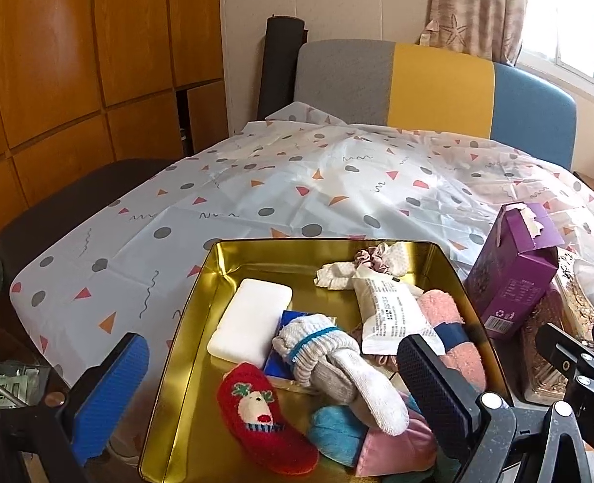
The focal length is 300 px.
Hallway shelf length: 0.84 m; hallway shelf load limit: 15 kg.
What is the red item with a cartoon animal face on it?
A red sock.
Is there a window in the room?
Yes, at the upper right.
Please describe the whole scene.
A shiny gold tray holding socks, a white packet and other small items sits in front of a bed covered with a patterned plastic sheet. The bed has a grey, yellow and blue headboard, and wooden cabinets stand to the left. Black gripper parts show at the lower edges of the view.
how far the spot at x=335, y=372 from the white packet at x=391, y=310
I need it in centimeters. Digits only.
8.1
Please report the distance between the lens and the pink fuzzy sock at x=454, y=335. I need it in centimeters. Digits only.
24.5
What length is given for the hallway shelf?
The hallway shelf's length is given as 0.84 m.
Please tell me whether the spot at x=335, y=372 or the white packet at x=391, y=310 is farther from the camera.
white packet
In three-dimensional space, how far apart are the purple carton at x=513, y=276 and the red reindeer sock at x=265, y=422 in centimeters? Digits only.
26.4
